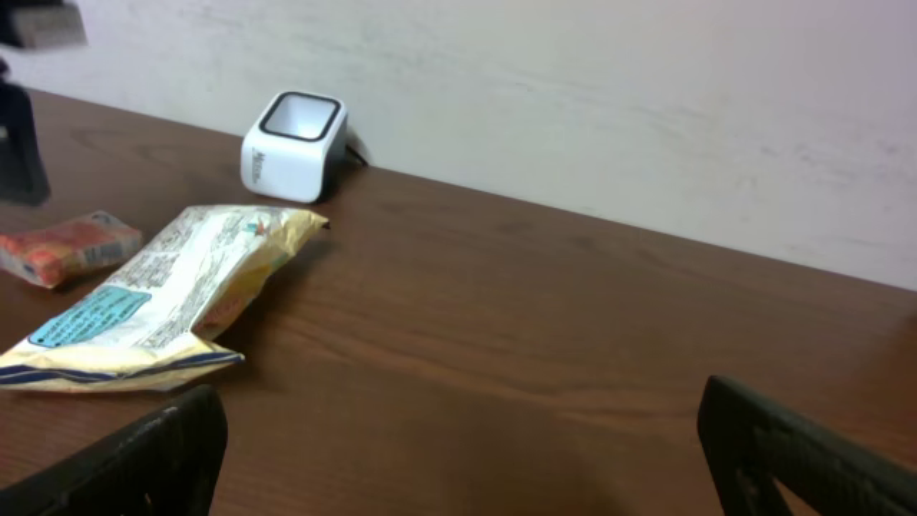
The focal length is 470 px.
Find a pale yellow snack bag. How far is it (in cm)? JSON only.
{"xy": [125, 343], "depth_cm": 24.7}
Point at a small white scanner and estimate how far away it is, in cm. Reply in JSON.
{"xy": [294, 144], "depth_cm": 48.1}
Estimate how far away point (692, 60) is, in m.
0.51
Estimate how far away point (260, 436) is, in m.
0.26
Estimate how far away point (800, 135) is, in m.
0.53
